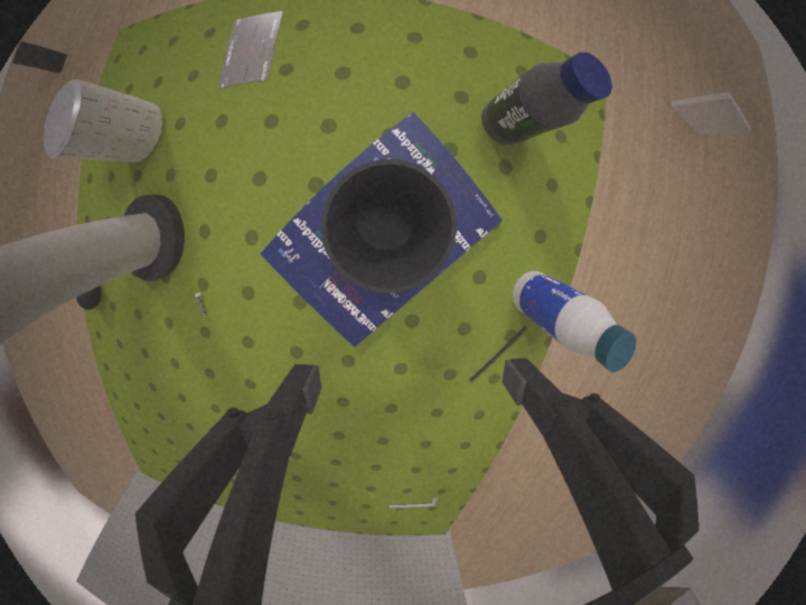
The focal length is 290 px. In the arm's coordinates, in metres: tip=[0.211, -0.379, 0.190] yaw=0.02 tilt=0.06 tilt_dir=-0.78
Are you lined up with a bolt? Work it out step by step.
Bolt: at (200, 303)
Spot straight below the gripper: (395, 292)
Offset right in the picture ~ -0.201 m
Offset up in the picture ~ -0.007 m
Picture right, in the arm's axes = (cos(yaw), sin(yaw)) = (cos(0.02), sin(0.02)) = (1.000, 0.020)
Picture up, in the arm's axes = (-sin(yaw), cos(yaw)) = (-0.020, 1.000)
Move = offset right * picture right + offset up * picture up = -0.201 * (1.000, 0.020) + (-0.007) * (-0.020, 1.000) = (-0.201, -0.011) m
Goal = tip + move = (0.211, -0.379) + (-0.201, -0.011) = (0.010, -0.390) m
Length of the move = sqrt((-0.201)**2 + (-0.011)**2) = 0.201 m
Lined up (within 0.02 m)? 0.201 >= 0.02, so no
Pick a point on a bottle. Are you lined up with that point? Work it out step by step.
Bottle: at (574, 319)
Spot straight below the gripper: (395, 292)
Offset right in the picture ~ 0.121 m
Offset up in the picture ~ 0.003 m
Picture right, in the arm's axes = (cos(yaw), sin(yaw)) = (cos(0.02), sin(0.02)) = (1.000, 0.020)
Picture up, in the arm's axes = (-sin(yaw), cos(yaw)) = (-0.020, 1.000)
Move = offset right * picture right + offset up * picture up = 0.121 * (1.000, 0.020) + 0.003 * (-0.020, 1.000) = (0.121, 0.005) m
Goal = tip + move = (0.211, -0.379) + (0.121, 0.005) = (0.332, -0.374) m
Length of the move = sqrt(0.121**2 + 0.005**2) = 0.121 m
Lined up (within 0.02 m)? 0.121 >= 0.02, so no
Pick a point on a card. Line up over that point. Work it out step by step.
Card: at (250, 49)
Spot straight below the gripper: (395, 292)
Offset right in the picture ~ -0.139 m
Offset up in the picture ~ 0.245 m
Picture right, in the arm's axes = (cos(yaw), sin(yaw)) = (cos(0.02), sin(0.02)) = (1.000, 0.020)
Picture up, in the arm's axes = (-sin(yaw), cos(yaw)) = (-0.020, 1.000)
Move = offset right * picture right + offset up * picture up = -0.139 * (1.000, 0.020) + 0.245 * (-0.020, 1.000) = (-0.144, 0.242) m
Goal = tip + move = (0.211, -0.379) + (-0.144, 0.242) = (0.067, -0.137) m
Length of the move = sqrt((-0.144)**2 + 0.242**2) = 0.282 m
Lined up before the move (within 0.02 m)? 0.282 >= 0.02, so no
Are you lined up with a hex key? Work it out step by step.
Hex key: at (415, 505)
Spot straight below the gripper: (395, 292)
Offset right in the picture ~ 0.027 m
Offset up in the picture ~ -0.350 m
Picture right, in the arm's axes = (cos(yaw), sin(yaw)) = (cos(0.02), sin(0.02)) = (1.000, 0.020)
Picture up, in the arm's axes = (-sin(yaw), cos(yaw)) = (-0.020, 1.000)
Move = offset right * picture right + offset up * picture up = 0.027 * (1.000, 0.020) + (-0.350) * (-0.020, 1.000) = (0.034, -0.349) m
Goal = tip + move = (0.211, -0.379) + (0.034, -0.349) = (0.245, -0.728) m
Length of the move = sqrt(0.034**2 + (-0.349)**2) = 0.351 m
Lined up (within 0.02 m)? 0.351 >= 0.02, so no
